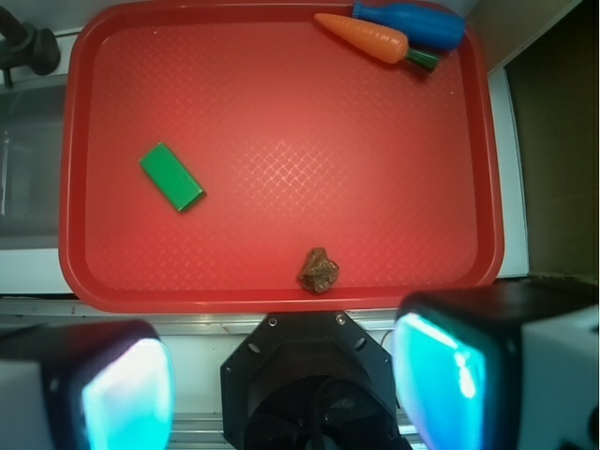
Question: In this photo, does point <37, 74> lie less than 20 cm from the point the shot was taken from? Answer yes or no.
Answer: No

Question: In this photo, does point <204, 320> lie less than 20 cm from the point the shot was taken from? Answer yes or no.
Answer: No

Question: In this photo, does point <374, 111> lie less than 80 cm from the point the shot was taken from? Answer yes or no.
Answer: Yes

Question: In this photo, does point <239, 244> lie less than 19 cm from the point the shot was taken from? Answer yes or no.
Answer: No

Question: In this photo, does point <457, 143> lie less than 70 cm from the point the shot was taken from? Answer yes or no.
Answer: Yes

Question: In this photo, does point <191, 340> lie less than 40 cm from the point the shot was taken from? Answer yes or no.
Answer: Yes

